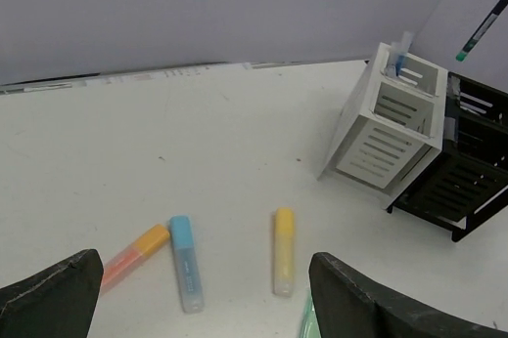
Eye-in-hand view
- In which lateral direction, left or right, does the white container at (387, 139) sit relative to the gripper?
A. right B. left
- A. right
- Is the separation between the yellow marker at (285, 217) and the tool tip below 500 millimetres?
A. Yes B. No
- A. Yes
- What distance is the white container from the camera at?
A. 233 millimetres B. 163 millimetres C. 334 millimetres D. 478 millimetres
- D. 478 millimetres
